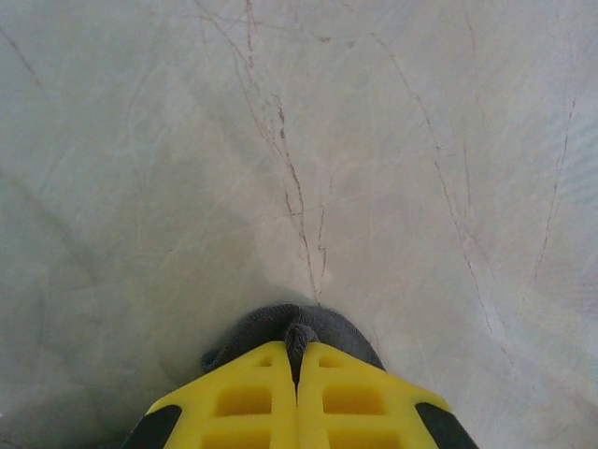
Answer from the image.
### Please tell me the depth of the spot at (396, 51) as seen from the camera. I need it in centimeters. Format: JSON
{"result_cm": 8.9}

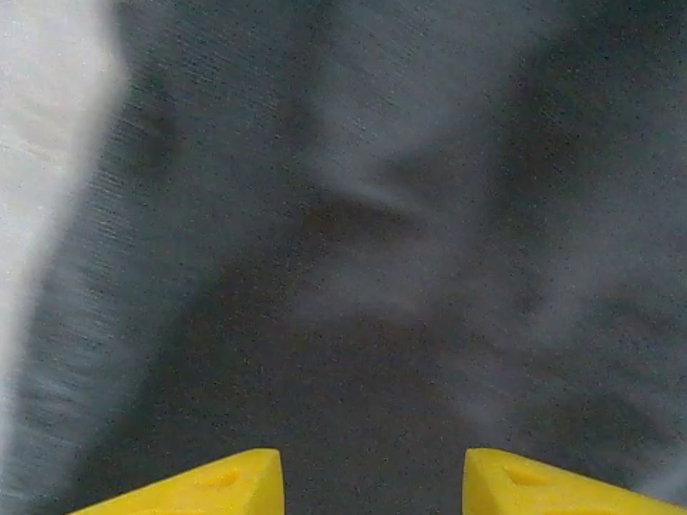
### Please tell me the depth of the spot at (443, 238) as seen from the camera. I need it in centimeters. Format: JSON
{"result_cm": 13.5}

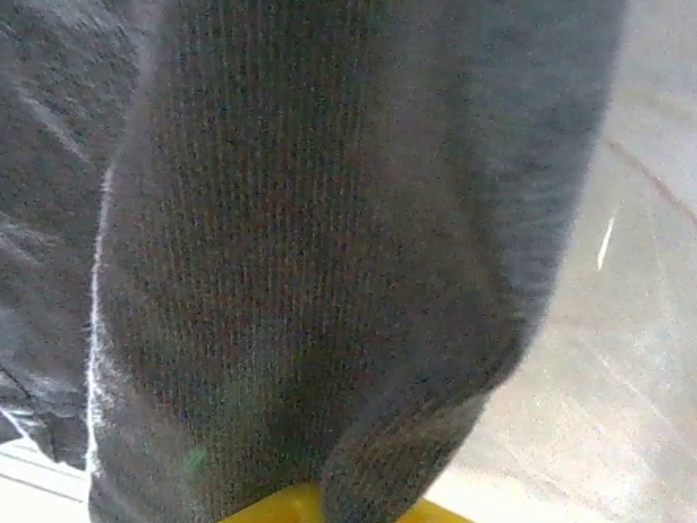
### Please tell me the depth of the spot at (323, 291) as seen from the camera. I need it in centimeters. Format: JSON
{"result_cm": 8.0}

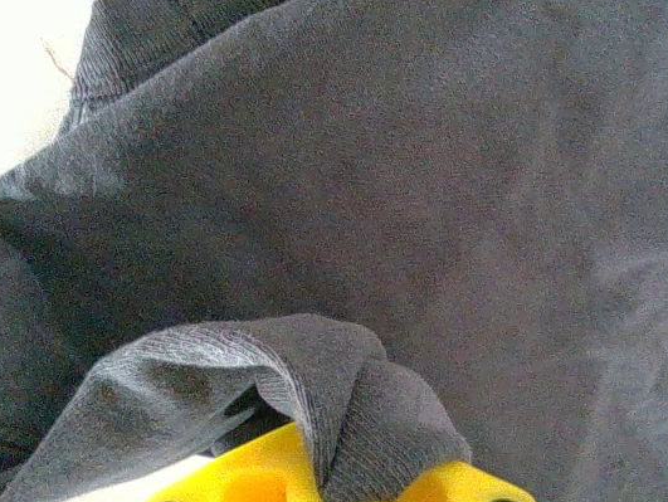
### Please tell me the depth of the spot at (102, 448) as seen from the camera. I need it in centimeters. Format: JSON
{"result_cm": 11.3}

